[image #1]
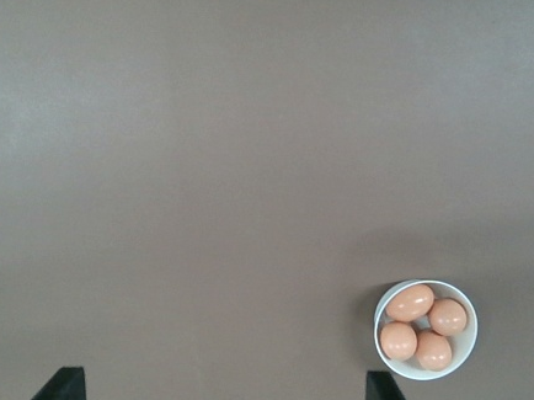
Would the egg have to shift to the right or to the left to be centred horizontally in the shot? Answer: left
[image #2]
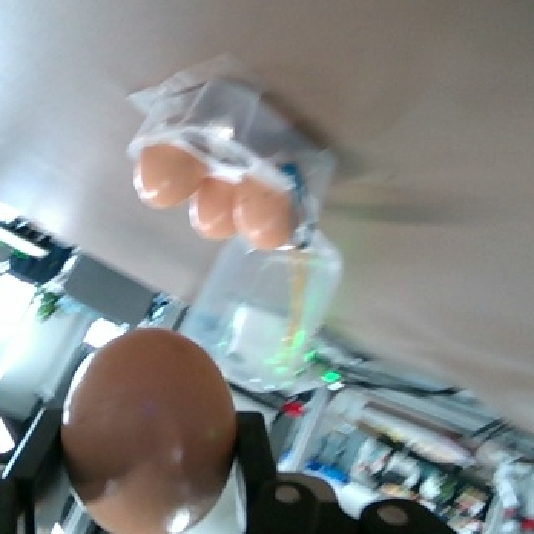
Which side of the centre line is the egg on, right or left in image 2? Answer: left
